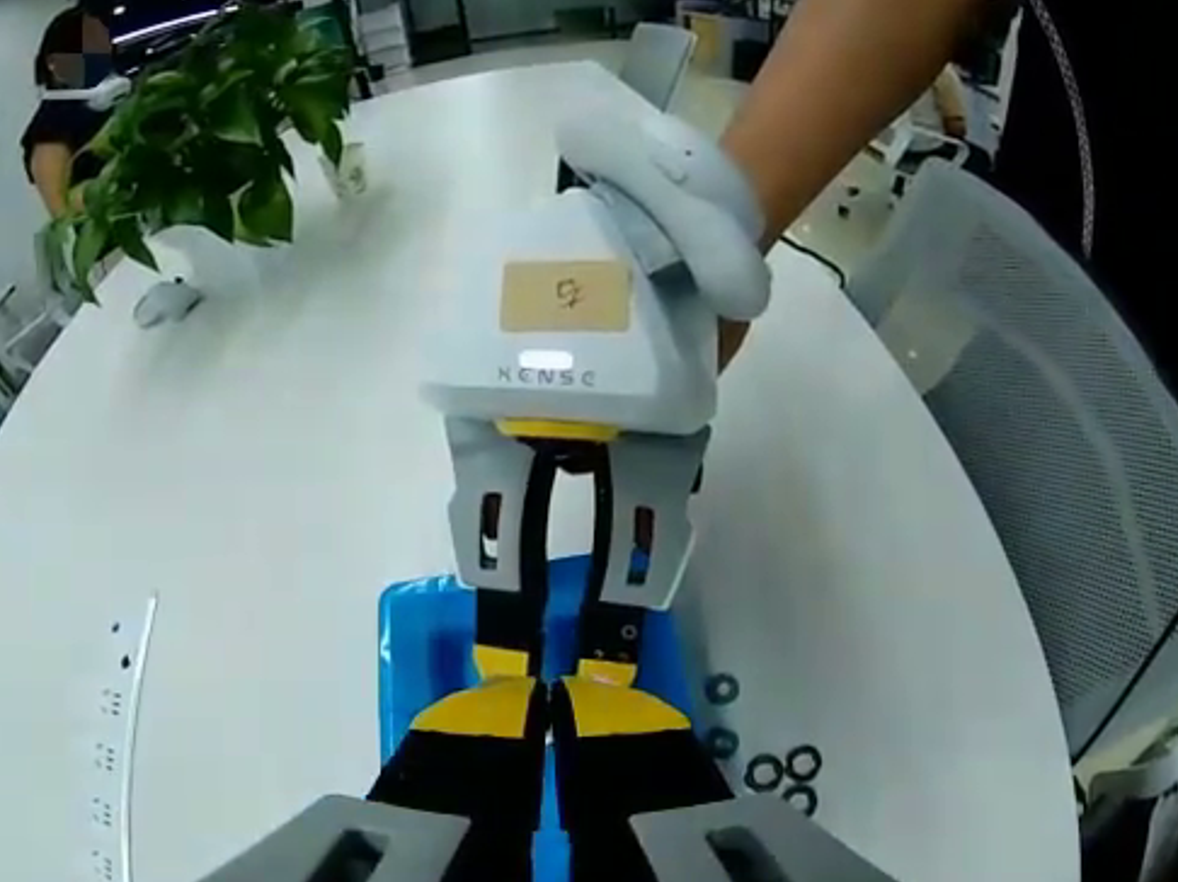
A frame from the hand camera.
quick one: does the tan sticker move right or left to get to the washer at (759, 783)? Right.
Which horizontal direction in the frame leads the washer to the blue container at (425, 614)? Left.
The washer doesn't move, so does the tan sticker have to travel farther from the camera or closer to the camera to get to it? Farther.
